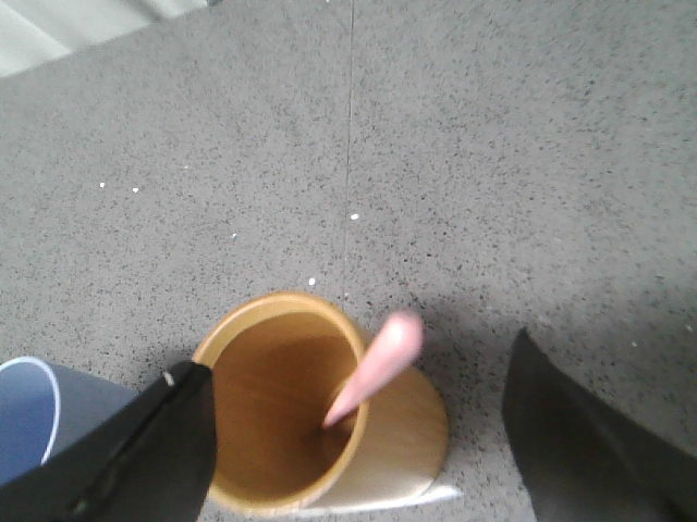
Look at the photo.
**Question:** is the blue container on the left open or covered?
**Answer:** open, no lid

**Question:** What's the camera depth reading for the pale pink chopstick located at (373, 368) in centimeters? Digits only.
**Answer:** 13.6

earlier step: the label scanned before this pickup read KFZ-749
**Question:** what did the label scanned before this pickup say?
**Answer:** the label read KFZ-749.

**Question:** Is the surface at (225, 64) or is the surface at (452, 144) the farther one from the camera?
**Answer:** surface at (225, 64)

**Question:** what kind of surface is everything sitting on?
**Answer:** a speckled grey surface

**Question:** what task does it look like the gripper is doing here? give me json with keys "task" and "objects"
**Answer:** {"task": "putting a pink stick into a cup or taking it out", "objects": ["pink stick", "tan-orange cup"]}

